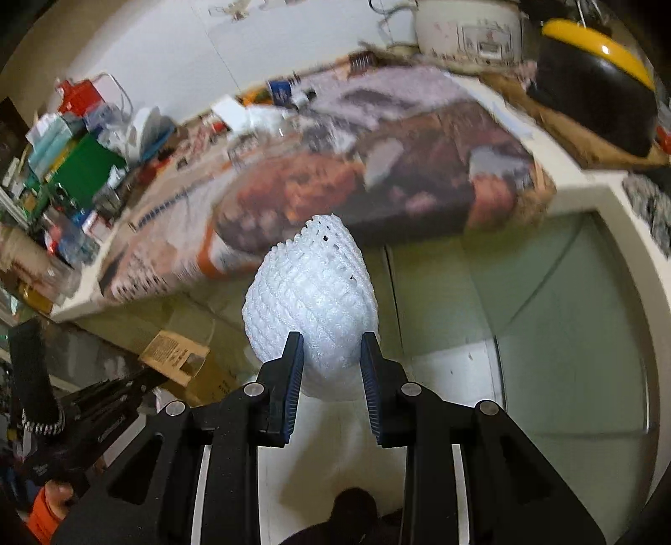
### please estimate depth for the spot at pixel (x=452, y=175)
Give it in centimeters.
22.4 cm.

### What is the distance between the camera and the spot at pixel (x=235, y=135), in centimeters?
44.5 cm.

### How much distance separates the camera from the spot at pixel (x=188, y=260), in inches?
11.2 in.

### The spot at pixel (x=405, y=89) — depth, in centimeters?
35.4 cm.

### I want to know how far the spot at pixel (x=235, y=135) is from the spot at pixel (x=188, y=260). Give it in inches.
12.3 in.

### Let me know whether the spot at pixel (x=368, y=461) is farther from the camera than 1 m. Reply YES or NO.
NO.

